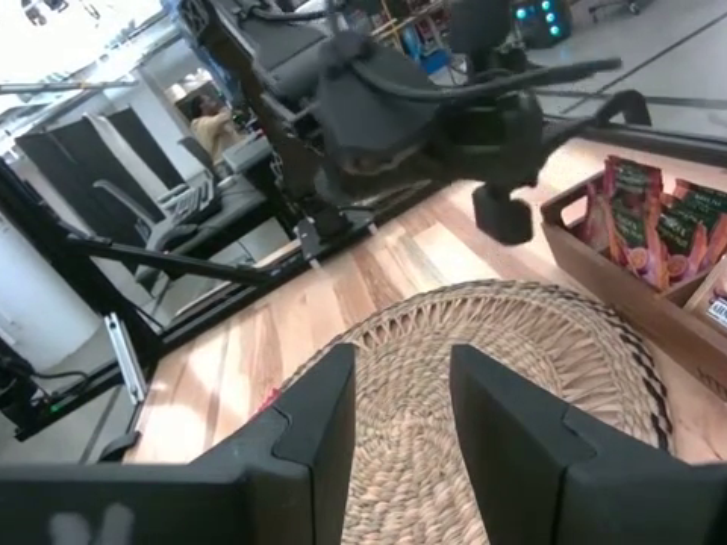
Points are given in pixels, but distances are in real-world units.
(1) From the spot at pixel column 433, row 409, how far is the spot at pixel column 376, row 268?
Solution: 30 cm
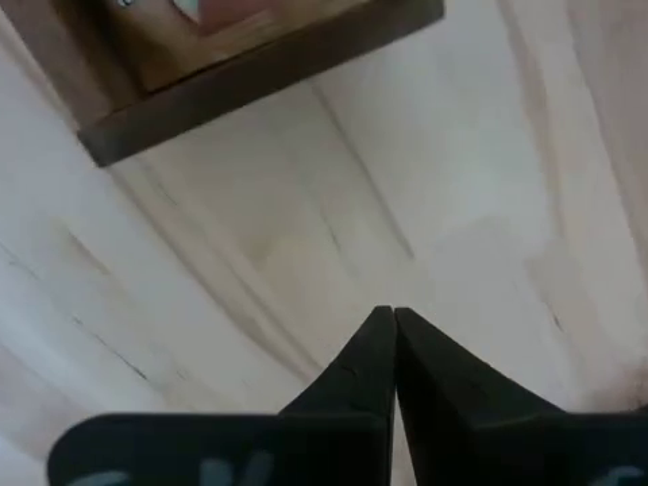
(2) From the spot at pixel column 509, row 245, how far is the spot at pixel column 316, row 107?
Solution: 9 cm
